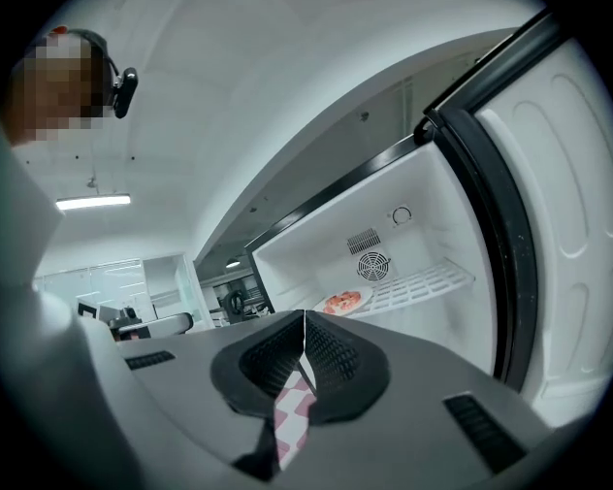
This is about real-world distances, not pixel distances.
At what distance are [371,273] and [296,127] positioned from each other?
1.302 metres

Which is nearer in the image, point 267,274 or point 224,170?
point 267,274

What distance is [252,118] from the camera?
1312 mm

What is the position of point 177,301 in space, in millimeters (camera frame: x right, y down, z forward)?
(-3278, 1445, 2887)

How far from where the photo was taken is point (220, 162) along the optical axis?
5.630 feet

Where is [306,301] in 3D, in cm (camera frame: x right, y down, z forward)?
(-0.1, 15.2, 38.3)

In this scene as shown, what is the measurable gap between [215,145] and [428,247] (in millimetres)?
2610

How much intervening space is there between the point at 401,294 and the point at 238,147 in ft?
6.730

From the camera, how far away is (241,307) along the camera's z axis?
0.929 meters

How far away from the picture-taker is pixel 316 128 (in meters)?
1.060

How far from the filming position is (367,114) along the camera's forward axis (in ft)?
6.262

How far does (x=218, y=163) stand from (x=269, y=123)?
102.5 centimetres

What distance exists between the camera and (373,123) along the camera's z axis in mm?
2171

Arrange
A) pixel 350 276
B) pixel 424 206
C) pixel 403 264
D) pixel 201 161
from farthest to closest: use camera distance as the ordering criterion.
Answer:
pixel 201 161, pixel 350 276, pixel 403 264, pixel 424 206

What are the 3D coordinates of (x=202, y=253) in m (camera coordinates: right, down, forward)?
(-2.155, 0.187, 2.669)

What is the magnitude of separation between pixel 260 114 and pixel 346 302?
189.9 centimetres

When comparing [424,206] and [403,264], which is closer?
[424,206]

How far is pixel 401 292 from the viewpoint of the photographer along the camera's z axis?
0.809 feet

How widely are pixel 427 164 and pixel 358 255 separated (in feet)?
0.944

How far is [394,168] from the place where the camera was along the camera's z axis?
0.161 m

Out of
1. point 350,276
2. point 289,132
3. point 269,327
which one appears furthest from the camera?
point 289,132

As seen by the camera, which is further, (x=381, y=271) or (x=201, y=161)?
(x=201, y=161)

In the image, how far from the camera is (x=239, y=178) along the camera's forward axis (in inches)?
60.98
